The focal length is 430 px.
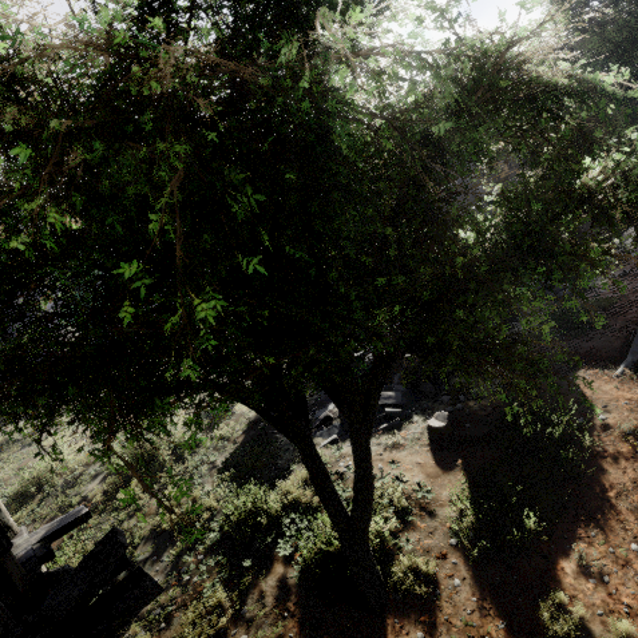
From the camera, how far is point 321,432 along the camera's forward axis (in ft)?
35.7

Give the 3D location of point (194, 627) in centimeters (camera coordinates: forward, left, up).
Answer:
(705, 191, -480)

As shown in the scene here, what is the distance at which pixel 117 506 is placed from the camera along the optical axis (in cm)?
1052

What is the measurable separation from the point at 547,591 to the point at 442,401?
4.93m

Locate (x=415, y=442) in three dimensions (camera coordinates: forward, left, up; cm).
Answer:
(956, -218, -271)

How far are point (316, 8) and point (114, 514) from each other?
10.6 metres

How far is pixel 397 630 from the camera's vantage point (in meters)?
6.16

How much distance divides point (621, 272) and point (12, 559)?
19.8 metres

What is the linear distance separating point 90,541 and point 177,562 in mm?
2769

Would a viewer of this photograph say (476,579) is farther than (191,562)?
No

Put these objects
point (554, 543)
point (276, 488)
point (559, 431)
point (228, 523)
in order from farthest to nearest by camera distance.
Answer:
point (276, 488) > point (228, 523) > point (559, 431) > point (554, 543)

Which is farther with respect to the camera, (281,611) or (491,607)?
(281,611)

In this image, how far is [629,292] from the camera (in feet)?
43.3

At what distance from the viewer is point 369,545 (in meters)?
6.59

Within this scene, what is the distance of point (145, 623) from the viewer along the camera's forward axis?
7.54 metres

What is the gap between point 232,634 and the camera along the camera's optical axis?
6.84 m

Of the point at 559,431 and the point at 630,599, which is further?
the point at 559,431

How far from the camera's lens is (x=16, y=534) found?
22.6 feet

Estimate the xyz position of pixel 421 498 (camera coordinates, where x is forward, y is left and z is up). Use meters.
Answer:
(7.95, -1.92, -3.27)

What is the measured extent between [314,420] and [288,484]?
117 inches

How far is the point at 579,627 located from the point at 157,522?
786cm

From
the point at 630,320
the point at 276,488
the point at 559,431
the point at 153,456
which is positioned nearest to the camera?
the point at 559,431

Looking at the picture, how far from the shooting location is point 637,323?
34.5 ft
